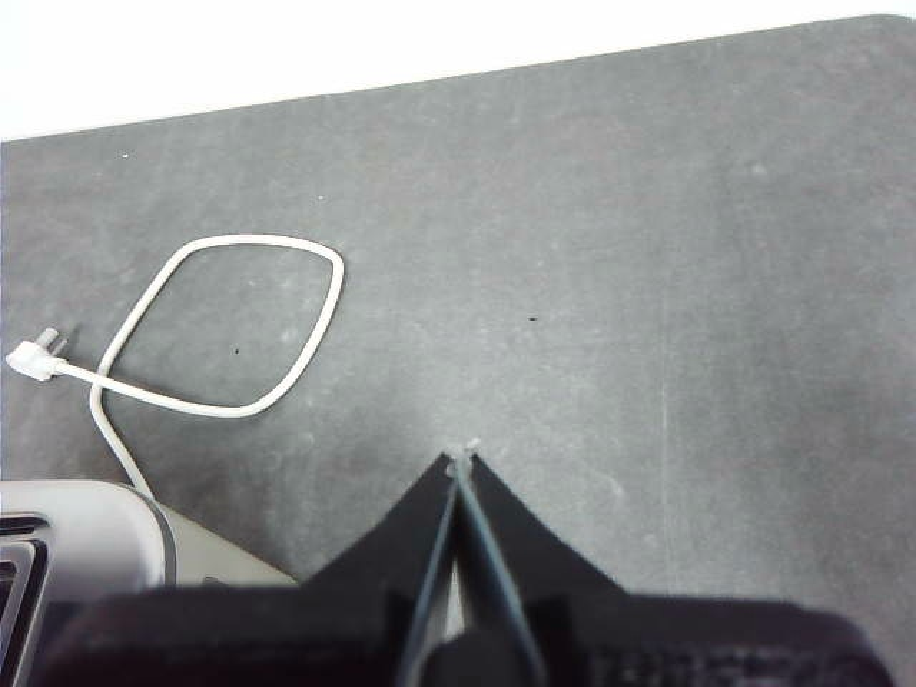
<question>The toaster near (86,550): still ahead of the fingertips after they advance 3 cm in the direction they face? True or false?</question>
<answer>True</answer>
<question>To aim at the toaster near (86,550), where should the TCP go, across and up or down?</question>
<answer>13.4 cm to the left, 7.8 cm down</answer>
